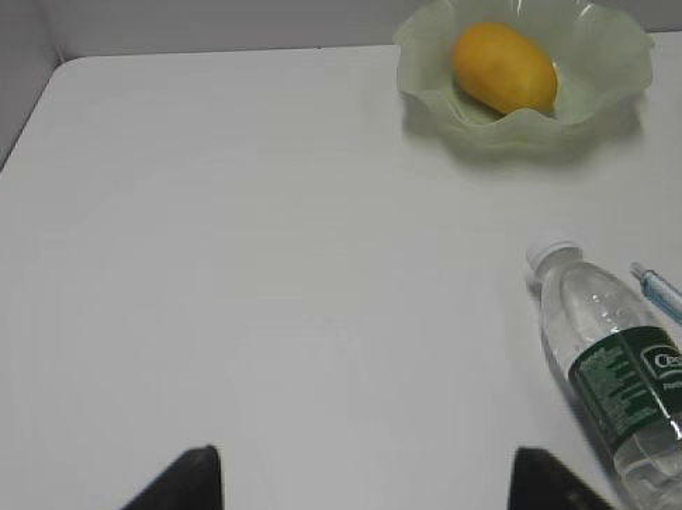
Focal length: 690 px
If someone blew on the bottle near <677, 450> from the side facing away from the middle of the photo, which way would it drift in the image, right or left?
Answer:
left
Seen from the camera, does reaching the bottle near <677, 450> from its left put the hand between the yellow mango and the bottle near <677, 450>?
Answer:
yes
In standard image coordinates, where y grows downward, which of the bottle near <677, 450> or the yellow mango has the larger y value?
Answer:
the bottle
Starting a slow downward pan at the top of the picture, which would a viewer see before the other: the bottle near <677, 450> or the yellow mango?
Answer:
the yellow mango
